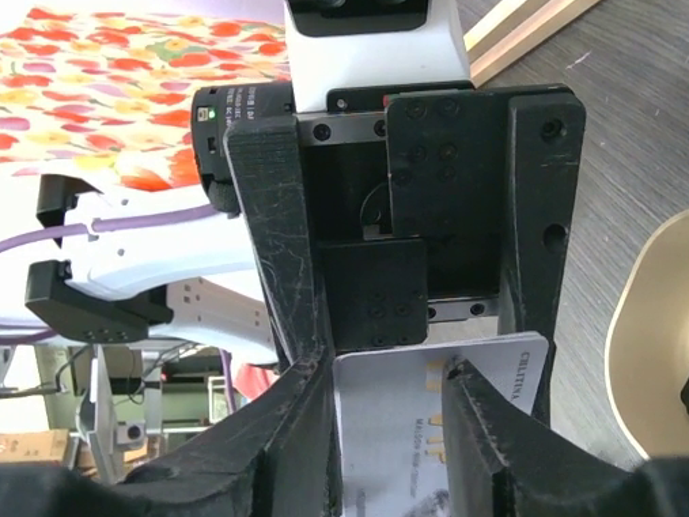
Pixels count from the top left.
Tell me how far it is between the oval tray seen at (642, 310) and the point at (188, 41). 0.527 m
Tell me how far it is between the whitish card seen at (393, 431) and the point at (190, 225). 0.252 m
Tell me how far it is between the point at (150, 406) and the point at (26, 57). 0.759 m
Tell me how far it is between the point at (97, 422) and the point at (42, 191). 0.652 m
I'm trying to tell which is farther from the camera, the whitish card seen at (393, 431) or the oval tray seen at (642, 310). the oval tray
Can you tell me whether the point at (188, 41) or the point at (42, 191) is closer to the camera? the point at (42, 191)
